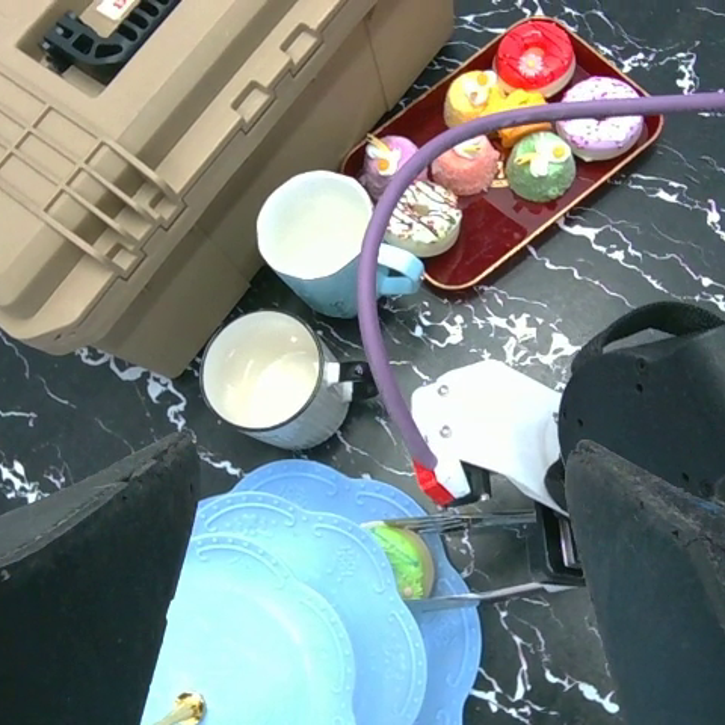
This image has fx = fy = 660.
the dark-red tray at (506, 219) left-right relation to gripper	right
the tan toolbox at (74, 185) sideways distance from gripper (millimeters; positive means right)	-173
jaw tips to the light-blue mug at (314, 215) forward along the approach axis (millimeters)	291
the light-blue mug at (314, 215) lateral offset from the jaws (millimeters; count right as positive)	-50
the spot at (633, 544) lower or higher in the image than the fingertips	lower
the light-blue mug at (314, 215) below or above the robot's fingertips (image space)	above
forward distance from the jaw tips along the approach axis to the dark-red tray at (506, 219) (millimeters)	359
